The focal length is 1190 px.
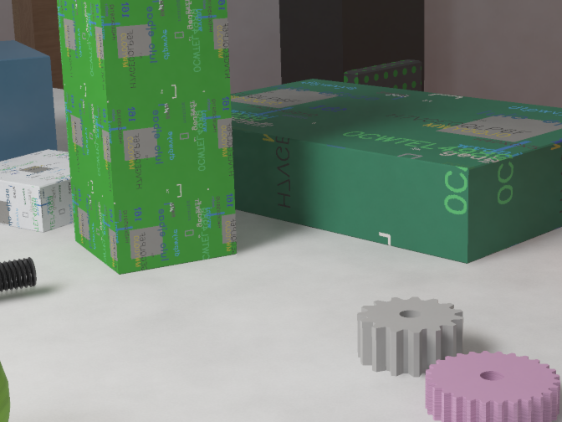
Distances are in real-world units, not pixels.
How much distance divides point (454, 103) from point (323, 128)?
0.402 ft

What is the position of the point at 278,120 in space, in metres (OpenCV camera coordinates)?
(-0.002, -0.060, 0.787)

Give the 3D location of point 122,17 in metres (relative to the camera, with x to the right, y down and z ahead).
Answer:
(-0.082, -0.100, 0.617)

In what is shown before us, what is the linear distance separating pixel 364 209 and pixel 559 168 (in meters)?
0.118

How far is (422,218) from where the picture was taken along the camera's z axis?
66.4 centimetres

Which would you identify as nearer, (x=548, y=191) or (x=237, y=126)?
(x=548, y=191)

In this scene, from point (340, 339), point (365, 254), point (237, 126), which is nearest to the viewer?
point (340, 339)

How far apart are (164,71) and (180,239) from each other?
9.4 centimetres

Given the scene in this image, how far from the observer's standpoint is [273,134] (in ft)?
2.430

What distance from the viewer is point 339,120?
30.74 inches

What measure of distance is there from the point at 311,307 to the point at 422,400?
0.400ft

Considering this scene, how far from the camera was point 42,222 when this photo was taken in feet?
2.404

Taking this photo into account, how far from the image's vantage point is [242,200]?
2.522 ft

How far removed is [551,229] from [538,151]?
5.3 cm

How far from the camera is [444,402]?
451mm

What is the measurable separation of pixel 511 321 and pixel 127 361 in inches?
7.10

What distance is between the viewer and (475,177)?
0.640 meters

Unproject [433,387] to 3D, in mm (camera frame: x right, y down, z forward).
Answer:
(59, 68, 456)

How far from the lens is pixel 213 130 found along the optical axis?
0.655 meters

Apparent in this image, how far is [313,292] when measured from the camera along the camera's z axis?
0.610 metres

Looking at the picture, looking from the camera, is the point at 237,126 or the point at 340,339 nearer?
the point at 340,339

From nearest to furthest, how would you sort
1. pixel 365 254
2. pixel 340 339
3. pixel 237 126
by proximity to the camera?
pixel 340 339
pixel 365 254
pixel 237 126
